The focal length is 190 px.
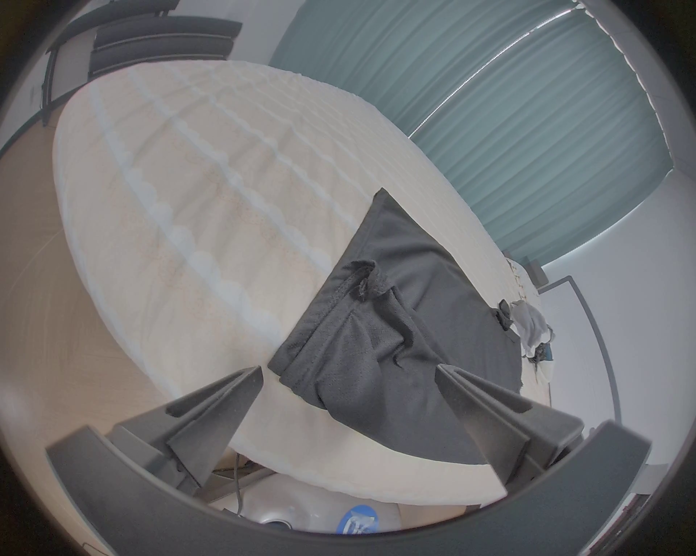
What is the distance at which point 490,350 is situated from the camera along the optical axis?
298mm

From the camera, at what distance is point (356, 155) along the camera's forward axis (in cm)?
32.8

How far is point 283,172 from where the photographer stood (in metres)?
0.189

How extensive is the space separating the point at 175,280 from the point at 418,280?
0.801ft

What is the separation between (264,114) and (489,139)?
63.61 inches

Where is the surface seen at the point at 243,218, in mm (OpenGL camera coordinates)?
(-85, 50, -139)

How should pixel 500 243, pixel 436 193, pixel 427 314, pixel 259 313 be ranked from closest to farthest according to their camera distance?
pixel 259 313
pixel 427 314
pixel 436 193
pixel 500 243

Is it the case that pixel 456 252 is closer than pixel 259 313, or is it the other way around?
pixel 259 313

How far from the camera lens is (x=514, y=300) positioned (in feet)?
2.372

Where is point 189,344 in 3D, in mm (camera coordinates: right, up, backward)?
(-91, -39, -87)

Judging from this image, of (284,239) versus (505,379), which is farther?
(505,379)

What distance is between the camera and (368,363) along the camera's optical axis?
129 millimetres

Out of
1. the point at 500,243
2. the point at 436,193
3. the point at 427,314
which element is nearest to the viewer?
the point at 427,314

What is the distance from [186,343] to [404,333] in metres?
0.168

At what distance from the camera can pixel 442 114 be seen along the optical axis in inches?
40.36

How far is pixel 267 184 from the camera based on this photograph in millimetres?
169

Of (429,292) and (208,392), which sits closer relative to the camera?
(208,392)

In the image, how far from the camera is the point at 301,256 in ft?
0.522

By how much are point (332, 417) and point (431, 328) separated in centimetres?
15.4

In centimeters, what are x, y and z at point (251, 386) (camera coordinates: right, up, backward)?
(-4.9, -5.5, -8.3)

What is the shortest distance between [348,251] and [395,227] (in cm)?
10.9

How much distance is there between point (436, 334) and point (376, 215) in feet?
0.573

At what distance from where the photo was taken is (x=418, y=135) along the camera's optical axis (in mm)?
1203
